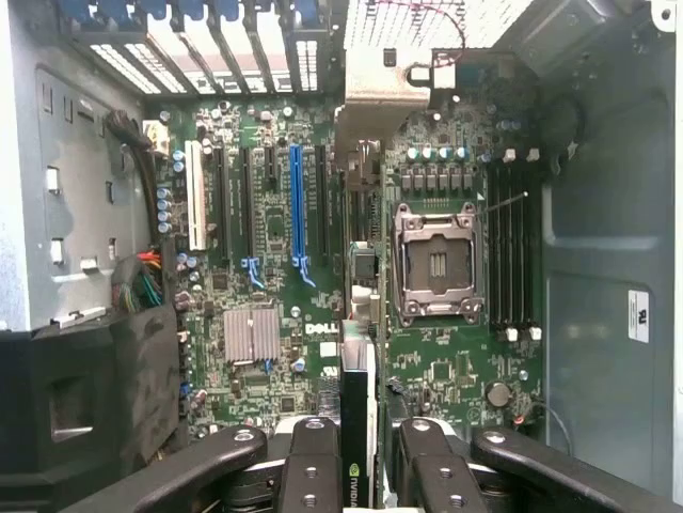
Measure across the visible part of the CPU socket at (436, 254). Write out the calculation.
True span ≈ 8.4 cm
Endpoints: (435, 214), (439, 314)
Span in pixels = √((439 − 435)² + (314 − 214)²) = 100 px
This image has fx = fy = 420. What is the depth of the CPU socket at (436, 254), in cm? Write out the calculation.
Depth = focal length × true span / span in pixels = 420 × 8.4 / 100 = 35.3 cm
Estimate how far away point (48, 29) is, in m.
0.22
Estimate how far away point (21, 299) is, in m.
0.20
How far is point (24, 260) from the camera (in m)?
0.20
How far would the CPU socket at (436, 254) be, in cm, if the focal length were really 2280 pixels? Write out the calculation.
Depth = focal length × true span / span in pixels = 2280 × 8.4 / 100 = 191.5 cm
